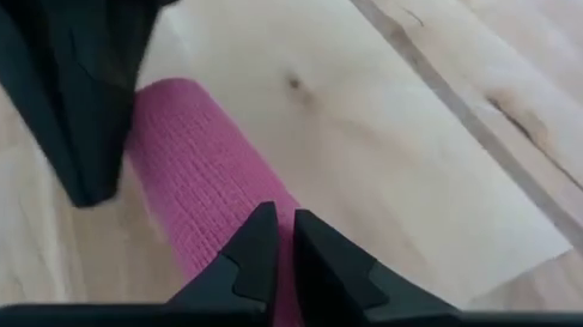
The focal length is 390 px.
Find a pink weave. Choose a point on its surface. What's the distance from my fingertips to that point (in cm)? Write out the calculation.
Where the fingertips would meet: at (287, 223), depth ≈ 10.9 cm
Pink weave: at (206, 176), depth ≈ 12.1 cm
Ahead = object depth − fingertip depth = 12.1 − 10.9 = 1.2 cm
Right of the fingertips ≈ -2.4 cm
Down from the fingertips ≈ -1.2 cm
Total distance = √(ahead² + right² + down²) = √(1.2² + (-2.4)² + (-1.2)²) = 2.9 cm
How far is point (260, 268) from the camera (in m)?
0.069
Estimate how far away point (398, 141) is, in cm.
16.0
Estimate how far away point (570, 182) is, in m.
0.142
